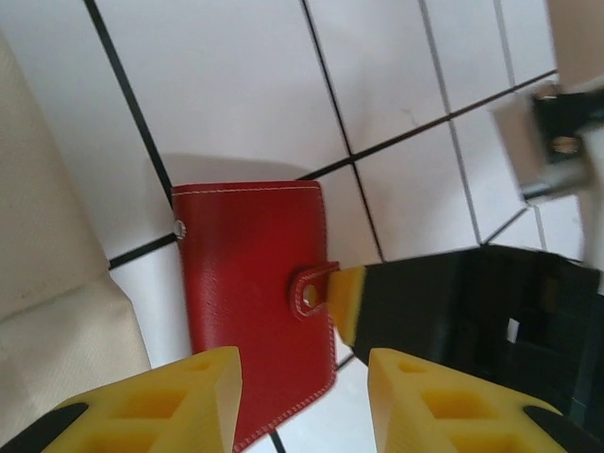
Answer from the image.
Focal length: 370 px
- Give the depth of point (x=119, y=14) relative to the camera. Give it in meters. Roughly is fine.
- It's roughly 0.14m from the lens.
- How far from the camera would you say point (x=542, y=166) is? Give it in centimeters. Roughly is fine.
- It's 13cm away.
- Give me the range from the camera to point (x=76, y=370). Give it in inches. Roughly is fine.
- Its depth is about 5in.
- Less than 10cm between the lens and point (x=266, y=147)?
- Nope
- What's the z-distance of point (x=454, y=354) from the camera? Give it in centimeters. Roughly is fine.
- I'd estimate 13cm.
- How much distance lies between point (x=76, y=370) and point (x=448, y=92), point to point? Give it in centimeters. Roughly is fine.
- Approximately 26cm.
